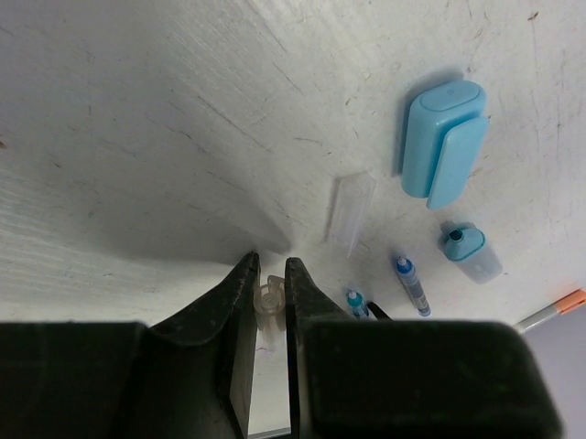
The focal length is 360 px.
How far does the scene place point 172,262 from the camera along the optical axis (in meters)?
0.131

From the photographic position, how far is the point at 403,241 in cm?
18.9

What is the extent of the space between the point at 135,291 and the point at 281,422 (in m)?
0.387

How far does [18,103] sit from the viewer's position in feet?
0.242

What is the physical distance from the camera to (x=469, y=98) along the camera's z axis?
106mm

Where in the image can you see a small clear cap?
[268,304]

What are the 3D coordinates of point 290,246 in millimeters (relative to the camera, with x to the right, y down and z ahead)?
(2, 10, 152)

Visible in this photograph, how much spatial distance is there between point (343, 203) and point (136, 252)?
0.076 m

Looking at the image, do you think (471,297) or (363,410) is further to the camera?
(471,297)

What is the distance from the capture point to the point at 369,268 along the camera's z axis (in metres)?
0.198

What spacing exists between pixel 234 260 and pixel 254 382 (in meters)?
0.176

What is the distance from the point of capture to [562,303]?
1.737 ft

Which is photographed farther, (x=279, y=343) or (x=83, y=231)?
(x=279, y=343)

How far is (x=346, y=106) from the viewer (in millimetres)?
106

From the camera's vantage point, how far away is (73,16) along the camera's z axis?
6.6cm

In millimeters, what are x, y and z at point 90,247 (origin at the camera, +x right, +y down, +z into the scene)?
(-61, 8, 111)

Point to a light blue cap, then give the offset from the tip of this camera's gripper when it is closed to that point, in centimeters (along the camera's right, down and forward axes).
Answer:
(442, 142), offset (5.4, -4.2, -3.9)

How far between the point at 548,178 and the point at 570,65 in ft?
0.278

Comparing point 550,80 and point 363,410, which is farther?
point 550,80
